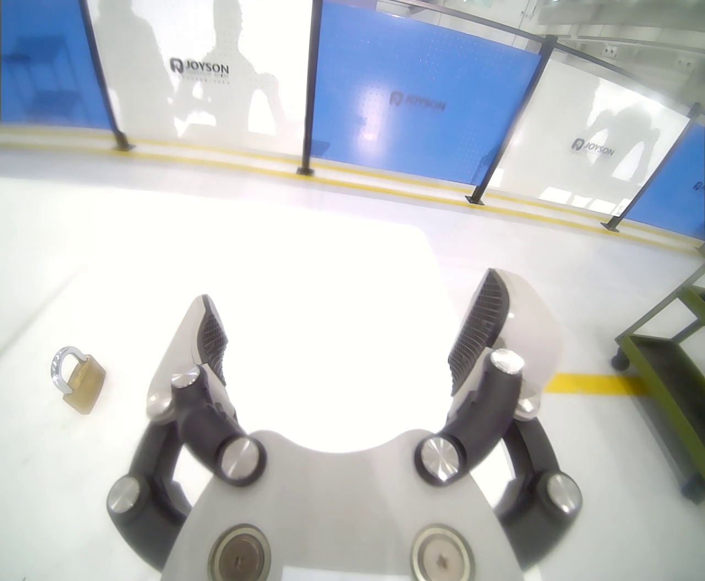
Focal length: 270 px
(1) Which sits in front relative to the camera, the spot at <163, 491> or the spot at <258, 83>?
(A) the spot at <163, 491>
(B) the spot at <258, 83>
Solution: (A)
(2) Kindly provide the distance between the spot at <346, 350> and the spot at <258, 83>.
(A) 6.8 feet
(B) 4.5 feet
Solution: (A)
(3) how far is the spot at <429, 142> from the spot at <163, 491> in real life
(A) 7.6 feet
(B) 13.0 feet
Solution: (A)
